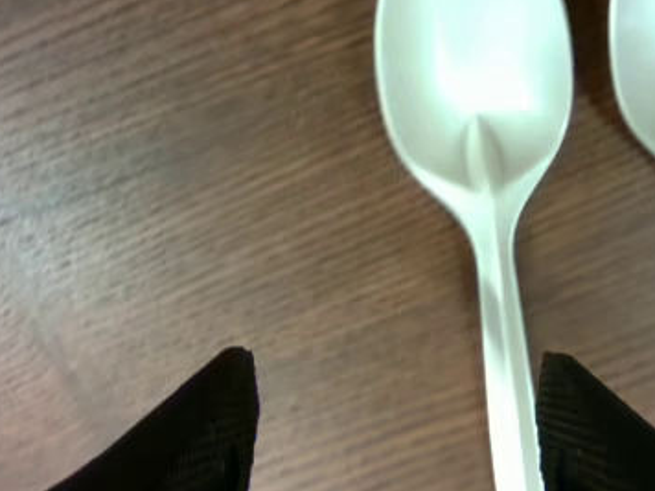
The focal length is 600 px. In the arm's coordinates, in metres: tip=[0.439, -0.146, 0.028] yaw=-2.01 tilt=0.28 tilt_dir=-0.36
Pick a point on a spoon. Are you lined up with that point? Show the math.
Spoon: pixel (471, 26)
Spot straight below the gripper: (399, 289)
Offset right in the image ≈ 0.013 m
Offset up in the image ≈ 0.057 m
Image right, in the arm's axes = (cos(yaw), sin(yaw)) = (cos(-2.01), sin(-2.01)) = (-0.425, -0.905)
Image up, in the arm's axes = (-sin(yaw), cos(yaw)) = (0.905, -0.425)
Move = offset right × image right + offset up × image up = 0.013 × (-0.425, -0.905) + 0.057 × (0.905, -0.425) = (0.046, -0.036) m
New position = tip + move = (0.439, -0.146) + (0.046, -0.036) = (0.485, -0.182) m
Length of the move = √(0.046² + (-0.036)²) = 0.058 m
Lined up (within 0.02 m)? 0.058 ≥ 0.02, so no
